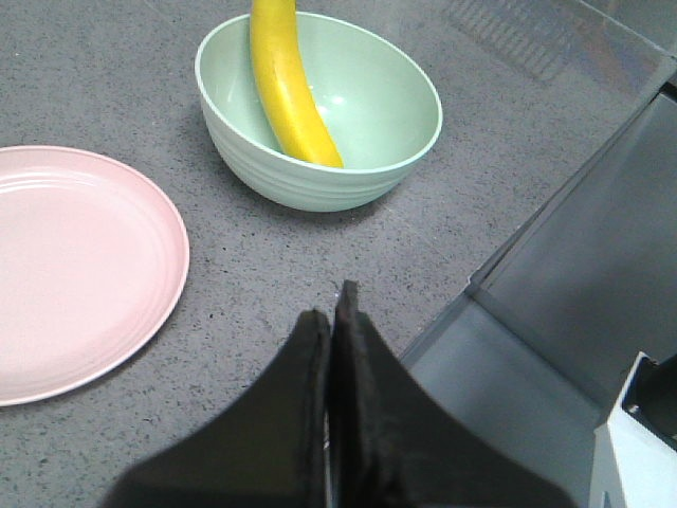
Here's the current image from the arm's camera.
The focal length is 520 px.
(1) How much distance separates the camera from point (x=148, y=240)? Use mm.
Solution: 387 mm
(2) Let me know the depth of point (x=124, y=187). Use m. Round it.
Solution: 0.40 m
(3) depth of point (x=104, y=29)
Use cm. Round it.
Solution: 54 cm
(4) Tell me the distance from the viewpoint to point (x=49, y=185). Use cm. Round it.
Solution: 39 cm
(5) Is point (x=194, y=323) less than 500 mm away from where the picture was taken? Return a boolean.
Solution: True
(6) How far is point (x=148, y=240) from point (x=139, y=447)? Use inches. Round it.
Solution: 6 in
